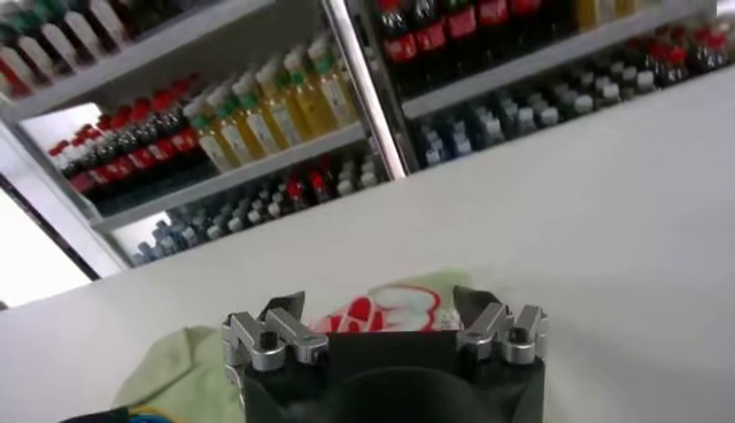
Work out how far pixel (442, 69) is from the camera's viewpoint. [centimetres] Answer: 89.9 cm or so.
What's the range from the camera to pixel (423, 192)? [centimetres] Answer: The camera is 40.3 cm from pixel (423, 192).
does pixel (528, 233) sit further than 58 cm away from the lens
Return a boolean. Answer: False
Compared with pixel (138, 383), is pixel (645, 305) closer to the camera? Return a boolean. Answer: True
please estimate depth for pixel (409, 309)
[centimetres] Answer: 26.0 cm.
What's the depth to pixel (654, 224)? [centimetres] Answer: About 25.7 cm from the camera.
